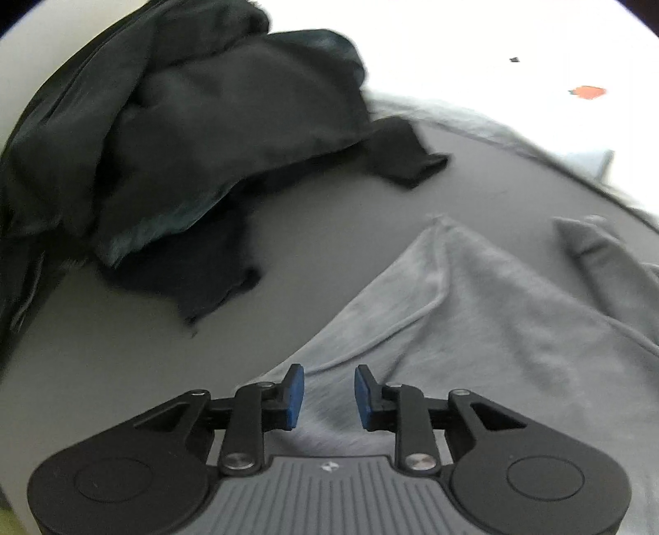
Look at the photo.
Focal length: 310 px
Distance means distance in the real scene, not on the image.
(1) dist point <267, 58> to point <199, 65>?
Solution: My estimate is 7.1 cm.
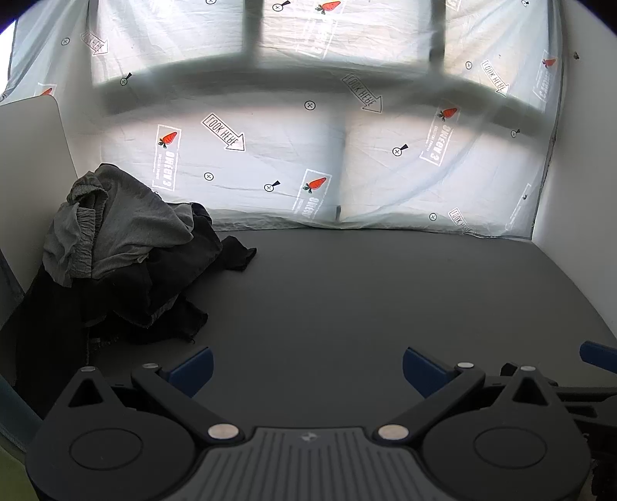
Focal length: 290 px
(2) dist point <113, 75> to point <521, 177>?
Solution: My estimate is 142.3 cm.
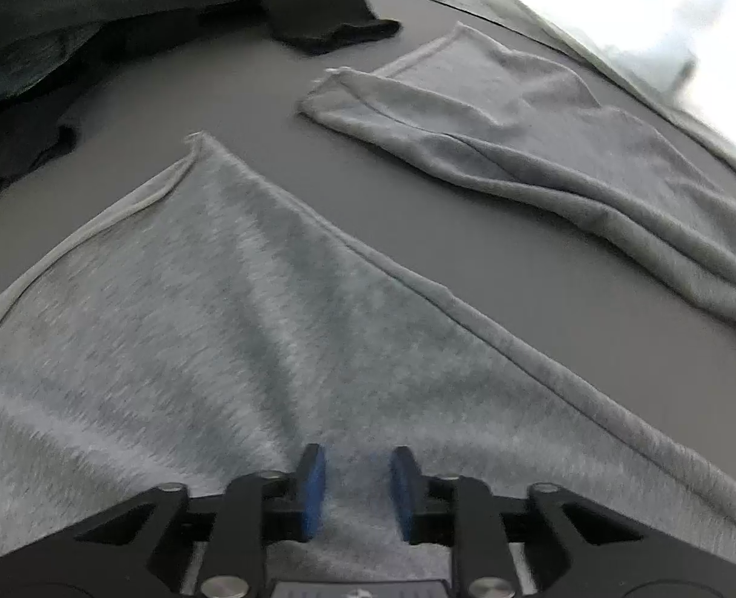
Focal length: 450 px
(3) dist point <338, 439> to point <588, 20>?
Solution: My estimate is 46.1 cm.
